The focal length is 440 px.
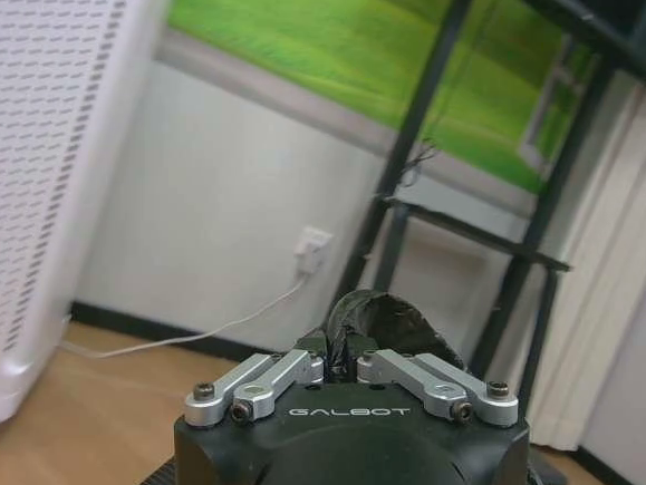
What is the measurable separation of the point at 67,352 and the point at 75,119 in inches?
24.51

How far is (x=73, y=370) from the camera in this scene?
2.981 feet

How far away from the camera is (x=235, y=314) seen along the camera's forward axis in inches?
48.46

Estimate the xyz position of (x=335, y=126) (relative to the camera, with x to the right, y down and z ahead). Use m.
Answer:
(0.033, -0.318, 1.207)

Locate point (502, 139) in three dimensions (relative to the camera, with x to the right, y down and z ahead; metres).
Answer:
(0.555, -0.317, 1.367)

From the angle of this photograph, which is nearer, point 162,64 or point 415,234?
point 162,64

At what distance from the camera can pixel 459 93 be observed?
4.241ft

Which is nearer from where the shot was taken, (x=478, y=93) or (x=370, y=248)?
(x=370, y=248)

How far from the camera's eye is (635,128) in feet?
4.345

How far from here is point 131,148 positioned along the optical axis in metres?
1.067

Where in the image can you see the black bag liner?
(384, 320)

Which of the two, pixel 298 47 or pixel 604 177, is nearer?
pixel 298 47

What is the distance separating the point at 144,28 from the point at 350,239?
31.52 inches

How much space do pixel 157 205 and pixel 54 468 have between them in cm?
64.1

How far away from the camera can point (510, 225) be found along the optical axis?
144.1 cm

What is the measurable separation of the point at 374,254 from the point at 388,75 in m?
0.508

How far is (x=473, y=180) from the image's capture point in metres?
1.365

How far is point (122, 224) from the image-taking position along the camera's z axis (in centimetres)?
110.1
